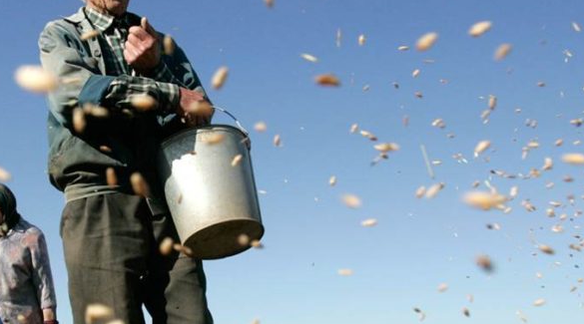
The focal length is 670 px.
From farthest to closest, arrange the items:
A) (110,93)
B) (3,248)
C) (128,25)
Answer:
(3,248)
(128,25)
(110,93)

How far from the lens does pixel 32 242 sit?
17.2ft

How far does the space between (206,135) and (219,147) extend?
7 centimetres

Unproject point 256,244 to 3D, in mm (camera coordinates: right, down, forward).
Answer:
(-156, 355, 2841)

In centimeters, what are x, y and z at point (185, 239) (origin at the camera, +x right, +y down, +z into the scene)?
(-44, 32, 267)

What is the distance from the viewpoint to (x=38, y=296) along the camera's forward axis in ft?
17.0

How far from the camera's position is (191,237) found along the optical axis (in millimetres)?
2668

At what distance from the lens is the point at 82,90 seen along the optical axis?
255cm

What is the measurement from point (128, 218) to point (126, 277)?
0.25m

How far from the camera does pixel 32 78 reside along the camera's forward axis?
2583mm

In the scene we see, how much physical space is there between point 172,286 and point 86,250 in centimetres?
39

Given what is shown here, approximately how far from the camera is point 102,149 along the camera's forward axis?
105 inches

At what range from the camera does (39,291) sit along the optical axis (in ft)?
17.0

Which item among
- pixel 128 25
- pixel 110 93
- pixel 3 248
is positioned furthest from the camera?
pixel 3 248

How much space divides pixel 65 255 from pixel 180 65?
1.09m

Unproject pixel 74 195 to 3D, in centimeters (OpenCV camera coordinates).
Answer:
(-92, 14, 274)

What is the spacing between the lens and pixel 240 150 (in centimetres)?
282

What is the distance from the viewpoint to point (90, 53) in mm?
2872

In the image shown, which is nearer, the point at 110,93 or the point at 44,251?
the point at 110,93

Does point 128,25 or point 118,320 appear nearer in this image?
point 118,320

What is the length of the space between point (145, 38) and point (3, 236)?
10.3 feet

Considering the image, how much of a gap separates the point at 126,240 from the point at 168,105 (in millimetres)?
584
